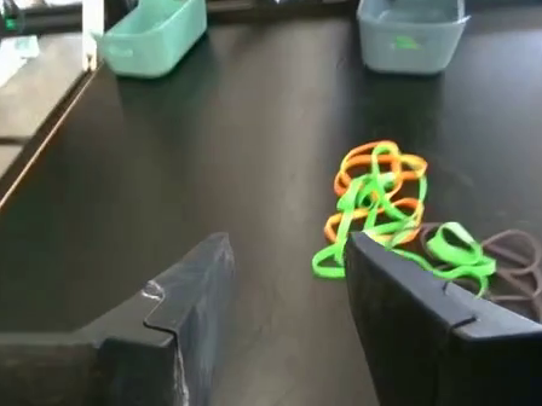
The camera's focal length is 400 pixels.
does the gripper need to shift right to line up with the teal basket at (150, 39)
no

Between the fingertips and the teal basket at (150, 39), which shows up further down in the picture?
the fingertips

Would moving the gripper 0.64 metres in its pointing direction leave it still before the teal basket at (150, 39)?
no

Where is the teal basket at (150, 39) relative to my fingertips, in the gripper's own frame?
left 0.132 metres / up 0.057 metres / forward 0.377 metres

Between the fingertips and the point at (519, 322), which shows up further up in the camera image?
the fingertips

